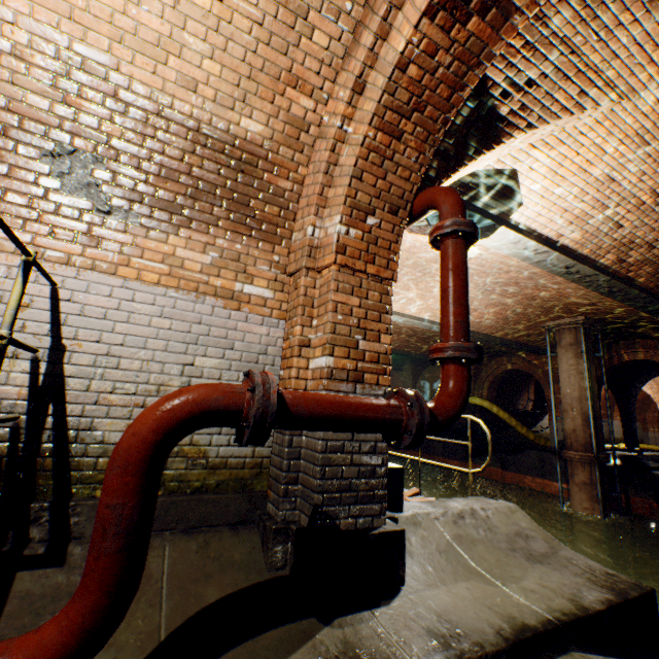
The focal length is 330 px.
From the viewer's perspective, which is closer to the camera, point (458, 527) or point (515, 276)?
point (458, 527)

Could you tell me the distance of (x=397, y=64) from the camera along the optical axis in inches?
97.6

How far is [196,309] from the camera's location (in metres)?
2.91

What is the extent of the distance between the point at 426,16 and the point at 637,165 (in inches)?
161

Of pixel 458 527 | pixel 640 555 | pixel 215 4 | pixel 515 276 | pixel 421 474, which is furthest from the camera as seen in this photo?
pixel 421 474

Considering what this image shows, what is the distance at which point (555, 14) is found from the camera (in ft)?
9.53

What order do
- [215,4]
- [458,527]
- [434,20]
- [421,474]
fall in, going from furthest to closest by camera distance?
1. [421,474]
2. [458,527]
3. [215,4]
4. [434,20]

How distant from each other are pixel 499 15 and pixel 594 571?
4746 millimetres

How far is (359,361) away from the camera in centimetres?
281

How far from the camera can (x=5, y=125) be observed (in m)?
2.40

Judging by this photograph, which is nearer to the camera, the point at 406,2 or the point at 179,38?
the point at 406,2

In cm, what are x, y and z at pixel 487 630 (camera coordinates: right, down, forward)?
(103, 196, 215)

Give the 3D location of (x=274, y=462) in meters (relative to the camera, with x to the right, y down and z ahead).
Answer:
(-0.48, 1.15, 2.85)

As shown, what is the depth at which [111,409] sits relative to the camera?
252 centimetres

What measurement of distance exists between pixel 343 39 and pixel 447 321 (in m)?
2.58

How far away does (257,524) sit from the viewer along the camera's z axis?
2.69 m

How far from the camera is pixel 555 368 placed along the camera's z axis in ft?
47.9

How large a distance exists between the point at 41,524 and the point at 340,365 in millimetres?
2269

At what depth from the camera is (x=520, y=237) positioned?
5539 millimetres

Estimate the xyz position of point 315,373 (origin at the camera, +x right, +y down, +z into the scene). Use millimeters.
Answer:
(-118, 371, 2795)

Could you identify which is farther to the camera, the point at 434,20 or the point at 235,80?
the point at 235,80

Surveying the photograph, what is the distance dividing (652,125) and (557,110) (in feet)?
4.21

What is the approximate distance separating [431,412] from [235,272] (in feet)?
6.97
